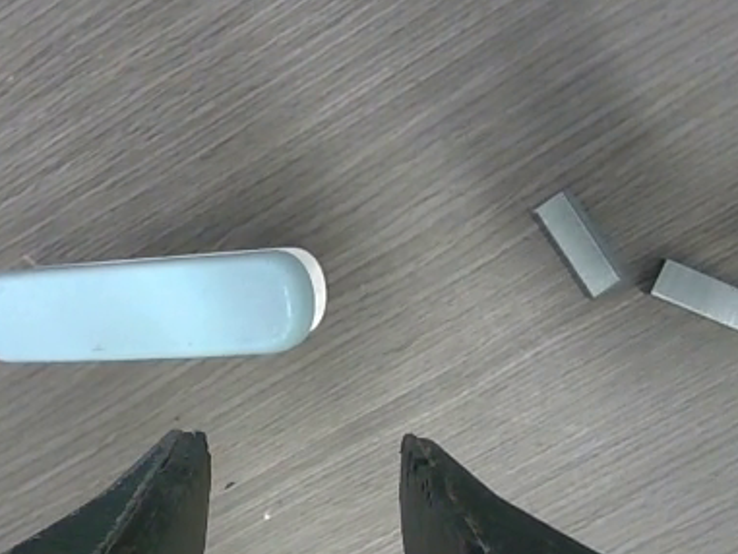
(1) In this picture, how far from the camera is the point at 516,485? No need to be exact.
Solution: approximately 263mm
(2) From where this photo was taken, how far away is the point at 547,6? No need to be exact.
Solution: approximately 256mm
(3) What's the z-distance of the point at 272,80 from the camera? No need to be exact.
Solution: approximately 256mm
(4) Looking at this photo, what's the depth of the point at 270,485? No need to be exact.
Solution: approximately 262mm
